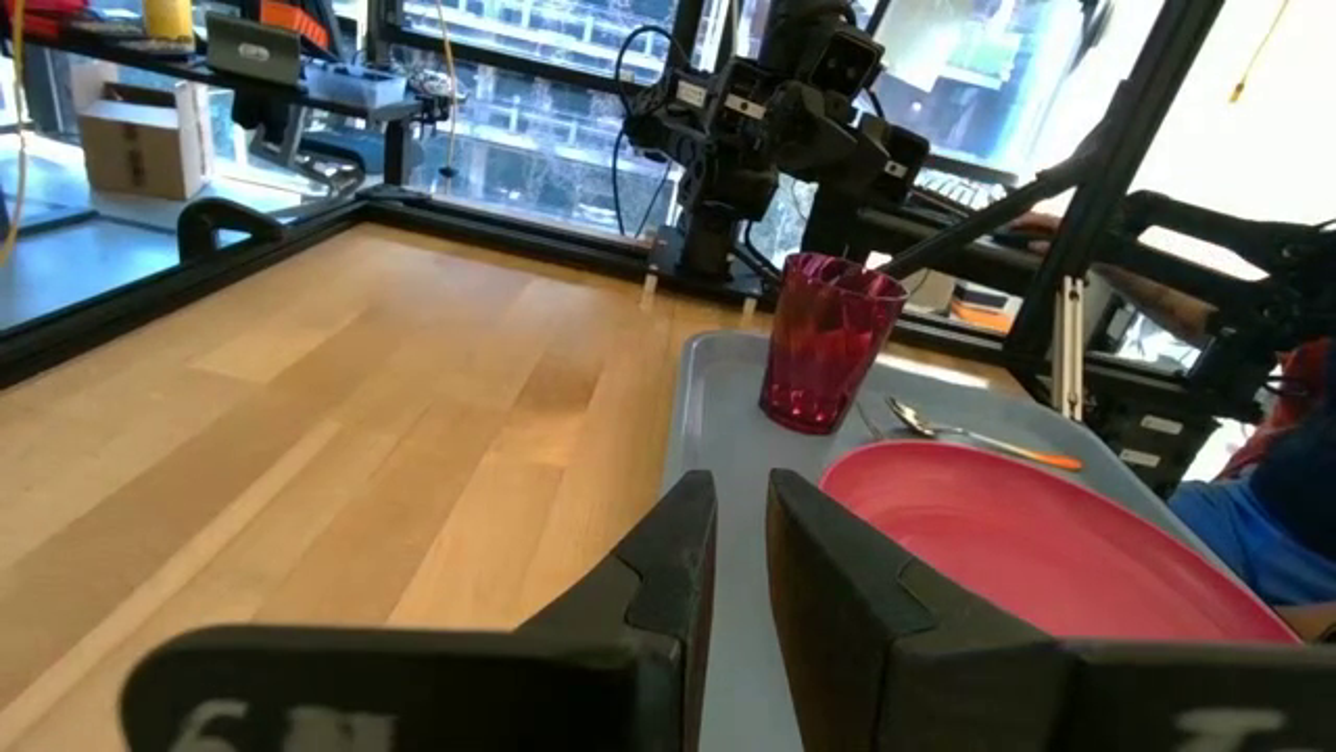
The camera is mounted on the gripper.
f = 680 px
1. Teleop here, how wide is the cup so I can set the jaws, in cm? Number only.
7.3
2. What does the cup measure lengthwise, in cm? Number only.
13.0
3. Which is the more distant of the spoon and the cup?
spoon
